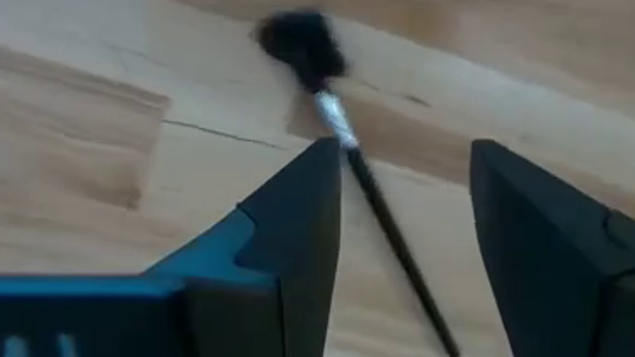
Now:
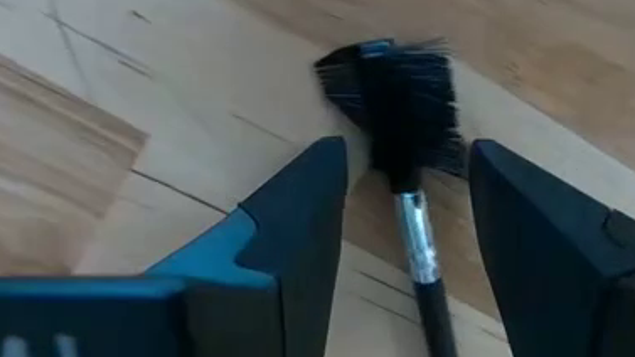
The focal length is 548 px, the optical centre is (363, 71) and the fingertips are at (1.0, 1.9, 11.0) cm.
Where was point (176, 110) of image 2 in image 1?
[182, 79]
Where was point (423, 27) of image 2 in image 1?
out of view
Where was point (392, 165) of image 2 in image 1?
[311, 83]
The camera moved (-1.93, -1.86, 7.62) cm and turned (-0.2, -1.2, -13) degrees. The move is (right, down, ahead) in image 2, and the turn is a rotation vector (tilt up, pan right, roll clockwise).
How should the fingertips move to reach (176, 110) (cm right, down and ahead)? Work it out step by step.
Match in image 1: (182, 79)
Lens distortion: small
With the camera's turn undone = (182, 79) rotated by (0.2, 1.2, 13) degrees = (198, 38)
Shift in y = 38 - 110 = -72 px
Pixels from centre = 38 - 71 = -33 px
Depth = (focal length * move down - pixels from centre * move ahead) / shift = (548 * (-1.86) - (-33) * 7.62) / (-72) = (-1019.28 - (-251.46)) / (-72) = -767.82 / (-72) = 10.7 cm
Right of the camera = (x - centre x) * depth / focal length = (176 - 363) * 10.7 / 548 = -3.7 cm
Down from the camera = (y - centre y) * depth / focal length = (110 - 71) * 10.7 / 548 = 0.8 cm
From the fingertips = (right, down, depth) - fingertips = (-3.7, 0.8, 10.7) - (1.0, 1.9, 11.0) = (-4.7, -1.1, -0.3) cm
Between the fingers? maybe
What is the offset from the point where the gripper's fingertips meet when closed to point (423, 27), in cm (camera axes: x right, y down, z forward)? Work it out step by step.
Match in image 1: out of view, so can't triangulate
Depth by eye ~ 10.0 cm
Right of the camera = (x - centre x) * depth / focal length = (423 - 363) * 10.0 / 548 = 1.1 cm
Down from the camera = (y - centre y) * depth / focal length = (27 - 71) * 10.0 / 548 = -0.8 cm
From the fingertips = (right, down, depth) - fingertips = (1.1, -0.8, 10.0) - (1.0, 1.9, 11.0) = (0.1, -2.7, -1.0) cm
Between the fingers? no
